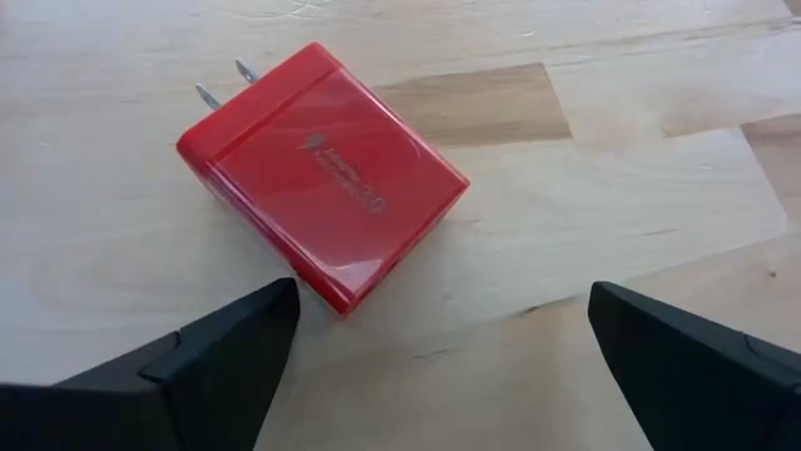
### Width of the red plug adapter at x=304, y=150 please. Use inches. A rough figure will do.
Around 2in, I'd say.

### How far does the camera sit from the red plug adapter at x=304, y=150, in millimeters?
The camera is 87mm from the red plug adapter at x=304, y=150.

